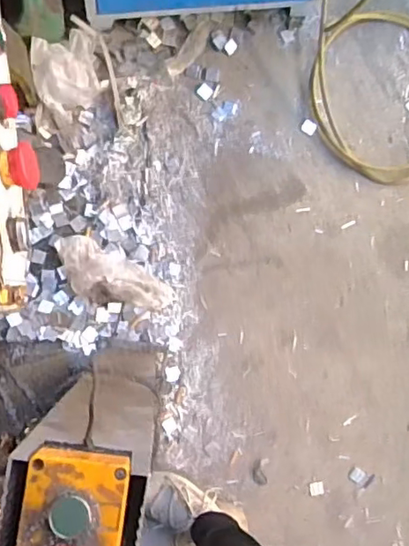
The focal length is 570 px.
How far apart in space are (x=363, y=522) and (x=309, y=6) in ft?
3.59

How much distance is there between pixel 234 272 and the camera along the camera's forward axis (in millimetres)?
1212

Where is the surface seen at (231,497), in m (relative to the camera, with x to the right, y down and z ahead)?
(0.056, 0.469, 1.178)

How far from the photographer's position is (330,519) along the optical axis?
3.928ft

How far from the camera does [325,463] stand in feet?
3.95

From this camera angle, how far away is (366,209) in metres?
1.24

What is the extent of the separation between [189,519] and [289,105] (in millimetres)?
867

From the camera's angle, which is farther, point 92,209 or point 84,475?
point 92,209

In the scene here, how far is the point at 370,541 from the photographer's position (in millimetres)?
1205

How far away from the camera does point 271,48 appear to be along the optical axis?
48.47 inches

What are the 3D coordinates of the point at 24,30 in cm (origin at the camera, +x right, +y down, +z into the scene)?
(-31.4, -42.0, 101.1)

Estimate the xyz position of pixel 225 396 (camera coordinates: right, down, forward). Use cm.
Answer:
(4.3, 26.0, 118.8)

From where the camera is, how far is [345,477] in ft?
3.96

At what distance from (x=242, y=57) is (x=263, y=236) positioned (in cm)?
37.9

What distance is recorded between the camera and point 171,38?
3.921ft

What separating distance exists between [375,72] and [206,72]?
1.205ft

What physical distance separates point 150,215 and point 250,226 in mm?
214

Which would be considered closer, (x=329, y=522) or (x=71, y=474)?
(x=71, y=474)

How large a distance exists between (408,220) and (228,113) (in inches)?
17.98

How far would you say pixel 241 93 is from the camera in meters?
1.22
